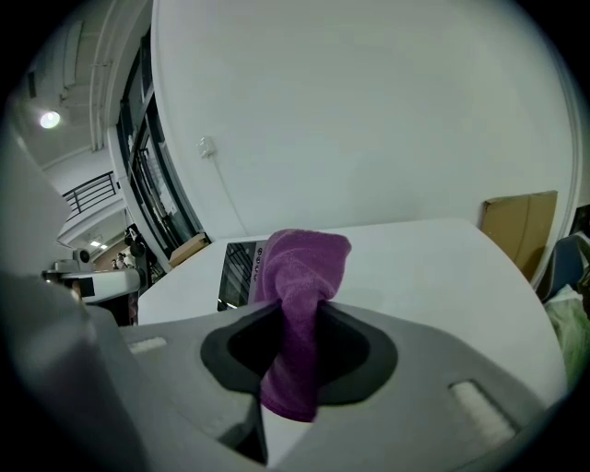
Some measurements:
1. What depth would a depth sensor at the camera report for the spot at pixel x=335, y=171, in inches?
17
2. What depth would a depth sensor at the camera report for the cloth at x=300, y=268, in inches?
4
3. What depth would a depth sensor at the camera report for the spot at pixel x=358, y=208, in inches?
18
